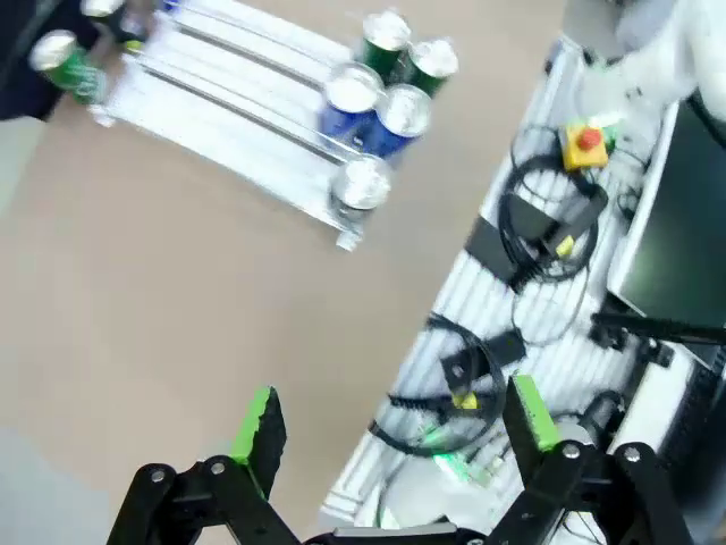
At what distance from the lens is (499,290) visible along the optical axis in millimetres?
678

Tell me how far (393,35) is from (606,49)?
186.6cm

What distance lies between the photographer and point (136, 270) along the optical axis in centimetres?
45.0

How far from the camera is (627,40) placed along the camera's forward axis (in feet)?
4.930

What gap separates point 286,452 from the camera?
0.497m

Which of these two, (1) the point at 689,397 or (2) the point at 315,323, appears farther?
(1) the point at 689,397

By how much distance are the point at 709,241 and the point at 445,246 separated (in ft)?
2.238

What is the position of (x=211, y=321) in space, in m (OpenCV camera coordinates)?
(-0.192, 0.037, 0.470)

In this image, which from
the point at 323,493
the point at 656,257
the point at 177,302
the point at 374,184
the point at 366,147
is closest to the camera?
the point at 374,184

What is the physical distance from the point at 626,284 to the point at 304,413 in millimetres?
601

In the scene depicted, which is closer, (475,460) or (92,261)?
(92,261)

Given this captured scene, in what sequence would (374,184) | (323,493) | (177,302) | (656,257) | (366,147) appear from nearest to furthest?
(374,184) → (366,147) → (177,302) → (323,493) → (656,257)

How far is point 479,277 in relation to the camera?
671 millimetres

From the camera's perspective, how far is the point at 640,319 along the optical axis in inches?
19.75

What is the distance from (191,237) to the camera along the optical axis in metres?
0.460

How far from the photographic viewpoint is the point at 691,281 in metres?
0.676

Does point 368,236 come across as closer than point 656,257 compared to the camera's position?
Yes

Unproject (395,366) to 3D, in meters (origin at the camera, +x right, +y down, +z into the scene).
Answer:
(0.032, 0.094, 0.510)

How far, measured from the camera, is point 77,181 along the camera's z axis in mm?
428

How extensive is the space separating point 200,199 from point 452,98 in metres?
0.351

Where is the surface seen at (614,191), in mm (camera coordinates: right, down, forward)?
(484, -198, 697)

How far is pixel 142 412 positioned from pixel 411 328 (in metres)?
0.369

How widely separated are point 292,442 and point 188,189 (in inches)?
13.50
